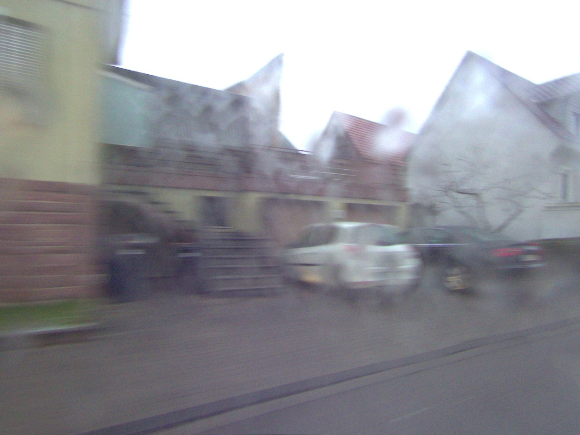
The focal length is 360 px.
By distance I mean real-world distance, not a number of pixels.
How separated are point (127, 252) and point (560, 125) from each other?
1864 centimetres

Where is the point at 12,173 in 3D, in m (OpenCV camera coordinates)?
(-4.19, -0.64, 5.25)

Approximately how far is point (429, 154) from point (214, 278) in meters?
16.5

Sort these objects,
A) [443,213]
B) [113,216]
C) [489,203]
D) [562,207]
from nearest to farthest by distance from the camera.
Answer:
[113,216] → [562,207] → [489,203] → [443,213]

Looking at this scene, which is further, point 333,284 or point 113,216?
point 113,216

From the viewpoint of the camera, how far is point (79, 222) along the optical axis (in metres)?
5.54

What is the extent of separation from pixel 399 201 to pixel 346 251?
245 inches

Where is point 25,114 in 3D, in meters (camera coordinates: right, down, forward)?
(-4.03, -1.51, 5.29)

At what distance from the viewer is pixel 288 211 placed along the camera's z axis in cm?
1054

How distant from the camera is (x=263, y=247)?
8328mm

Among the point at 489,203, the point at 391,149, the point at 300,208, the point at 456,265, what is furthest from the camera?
the point at 391,149

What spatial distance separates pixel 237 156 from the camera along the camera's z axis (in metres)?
10.1

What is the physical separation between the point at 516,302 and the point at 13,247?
866cm

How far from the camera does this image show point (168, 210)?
767cm

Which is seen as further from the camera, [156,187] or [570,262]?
[570,262]

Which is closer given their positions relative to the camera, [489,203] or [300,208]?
[300,208]

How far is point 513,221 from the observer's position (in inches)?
645

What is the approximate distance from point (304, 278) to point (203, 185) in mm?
3709

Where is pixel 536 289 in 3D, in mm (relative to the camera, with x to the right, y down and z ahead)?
(5412, 1532, 8040)

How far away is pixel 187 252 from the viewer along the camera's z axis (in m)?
6.89

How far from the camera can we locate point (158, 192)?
9112 millimetres

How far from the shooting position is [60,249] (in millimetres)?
5496

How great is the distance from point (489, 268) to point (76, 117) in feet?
26.0
